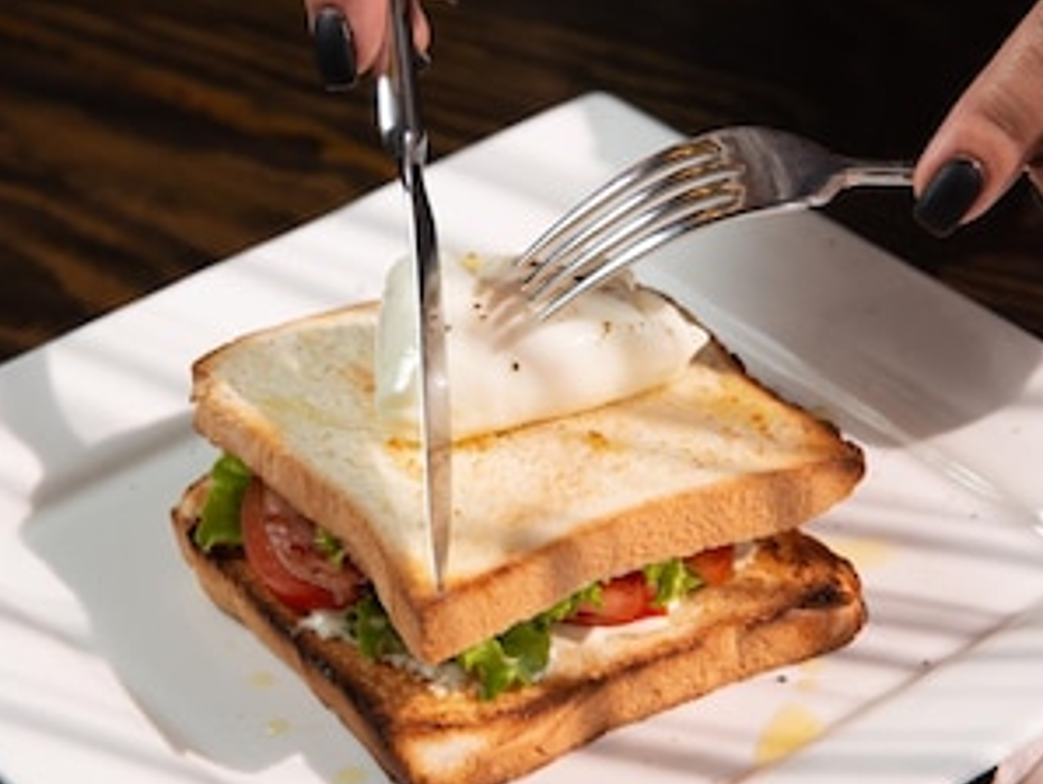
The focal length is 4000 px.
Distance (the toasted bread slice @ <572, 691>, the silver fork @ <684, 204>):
11.3 centimeters
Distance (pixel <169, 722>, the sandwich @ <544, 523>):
8.6 centimeters
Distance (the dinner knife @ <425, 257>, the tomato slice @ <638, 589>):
8.3 centimeters
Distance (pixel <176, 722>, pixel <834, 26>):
33.0 centimeters
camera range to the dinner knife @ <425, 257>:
80.7 centimeters
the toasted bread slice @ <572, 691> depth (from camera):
80.1 centimeters
